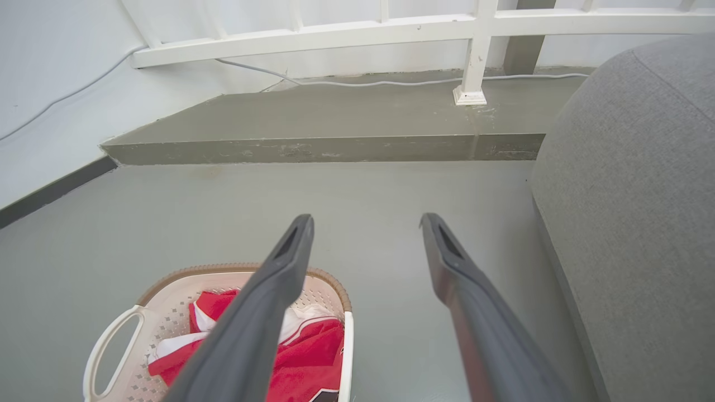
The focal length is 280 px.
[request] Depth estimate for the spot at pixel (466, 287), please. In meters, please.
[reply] 0.074 meters
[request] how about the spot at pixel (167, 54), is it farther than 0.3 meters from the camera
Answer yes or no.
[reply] yes
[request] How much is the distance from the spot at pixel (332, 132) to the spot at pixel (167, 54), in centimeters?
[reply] 46.6 centimeters
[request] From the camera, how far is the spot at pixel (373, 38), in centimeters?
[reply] 58.1 centimeters
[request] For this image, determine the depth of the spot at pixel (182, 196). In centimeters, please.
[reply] 67.7 centimeters
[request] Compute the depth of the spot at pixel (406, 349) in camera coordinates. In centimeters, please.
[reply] 39.0 centimeters
